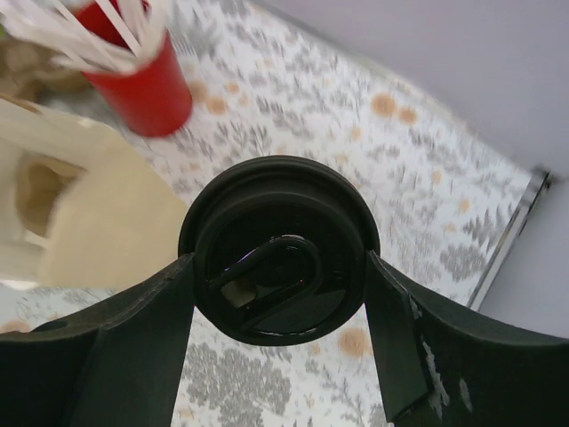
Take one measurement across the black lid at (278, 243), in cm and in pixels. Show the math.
True size ≈ 8.5 cm
Opposite edges: (250, 161), (311, 340)
Size in the image = √((311 - 250)² + (340 - 161)²) = 189 px
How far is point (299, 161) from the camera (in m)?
0.143
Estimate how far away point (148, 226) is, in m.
0.337
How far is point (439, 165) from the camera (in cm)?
52.9
